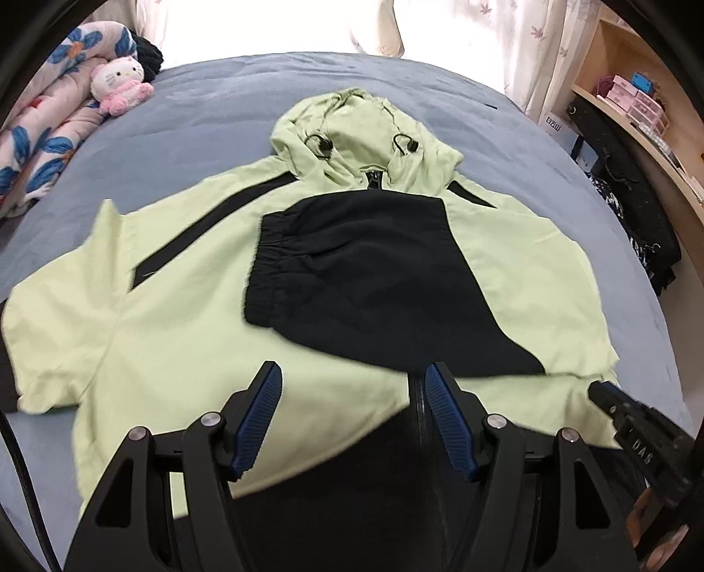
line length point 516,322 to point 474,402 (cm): 18
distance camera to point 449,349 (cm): 20
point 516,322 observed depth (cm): 22
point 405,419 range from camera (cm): 17
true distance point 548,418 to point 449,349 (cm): 12
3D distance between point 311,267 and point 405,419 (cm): 14
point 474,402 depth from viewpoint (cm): 8
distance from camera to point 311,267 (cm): 22
